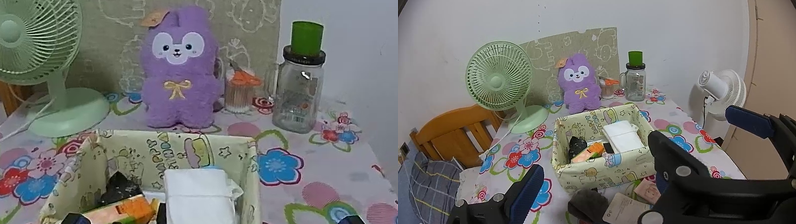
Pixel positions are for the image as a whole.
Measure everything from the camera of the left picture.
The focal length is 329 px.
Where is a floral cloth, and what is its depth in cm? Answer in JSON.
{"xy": [327, 190], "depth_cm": 44.0}
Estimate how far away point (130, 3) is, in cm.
59.9
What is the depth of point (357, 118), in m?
0.708
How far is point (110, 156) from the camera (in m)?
0.393
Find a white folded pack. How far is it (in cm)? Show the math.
Position in the image: (200, 209)
Edges: (165, 203), (234, 201)
Size in the image = √((234 − 165)² + (203 − 201)²) = 69 px
Physical size ≈ 6.9 cm
Depth = focal length × physical size ÷ size in the image = 329 × 6.9 ÷ 69 = 32.9 cm
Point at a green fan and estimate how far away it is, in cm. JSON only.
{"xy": [24, 31], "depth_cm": 40.1}
